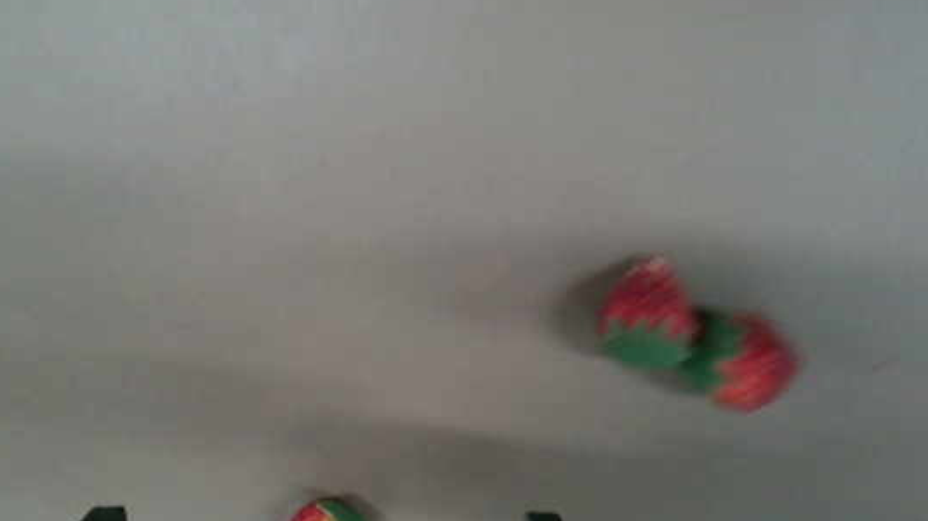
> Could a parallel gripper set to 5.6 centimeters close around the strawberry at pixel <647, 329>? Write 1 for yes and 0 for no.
1
